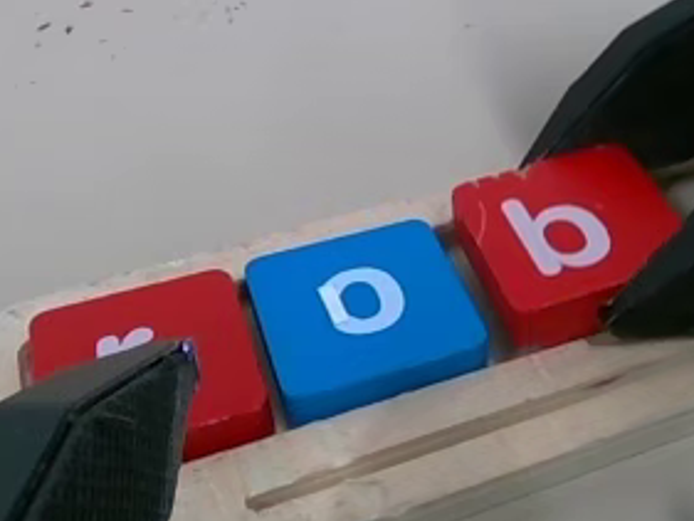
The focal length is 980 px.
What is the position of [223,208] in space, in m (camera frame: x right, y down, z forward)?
(-0.023, -0.010, 0.187)

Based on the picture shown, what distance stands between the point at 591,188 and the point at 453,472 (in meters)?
0.05

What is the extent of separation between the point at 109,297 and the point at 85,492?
8.1 centimetres

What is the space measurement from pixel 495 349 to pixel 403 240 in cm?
2.4

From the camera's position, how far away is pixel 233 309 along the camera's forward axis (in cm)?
15.1

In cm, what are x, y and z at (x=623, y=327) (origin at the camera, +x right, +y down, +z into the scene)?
(4.1, 1.0, 14.2)

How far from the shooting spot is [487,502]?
0.434 feet

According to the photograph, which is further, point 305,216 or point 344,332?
point 305,216

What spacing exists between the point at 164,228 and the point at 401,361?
0.06m

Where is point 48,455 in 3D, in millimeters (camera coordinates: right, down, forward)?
(-22, 15, 74)

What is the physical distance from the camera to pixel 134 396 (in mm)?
90

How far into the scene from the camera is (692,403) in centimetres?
14.0

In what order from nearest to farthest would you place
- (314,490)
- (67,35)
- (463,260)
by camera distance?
(314,490) → (463,260) → (67,35)

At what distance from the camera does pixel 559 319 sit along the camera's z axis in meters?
0.14

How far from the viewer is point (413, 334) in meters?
0.15

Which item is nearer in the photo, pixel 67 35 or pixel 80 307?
pixel 80 307

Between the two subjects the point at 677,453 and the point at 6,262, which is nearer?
the point at 677,453

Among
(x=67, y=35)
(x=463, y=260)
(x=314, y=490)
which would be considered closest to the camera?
(x=314, y=490)

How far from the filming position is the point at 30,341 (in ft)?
0.50

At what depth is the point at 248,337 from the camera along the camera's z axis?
0.15 meters

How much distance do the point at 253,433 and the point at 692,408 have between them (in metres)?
0.07

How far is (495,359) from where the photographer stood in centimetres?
14.8
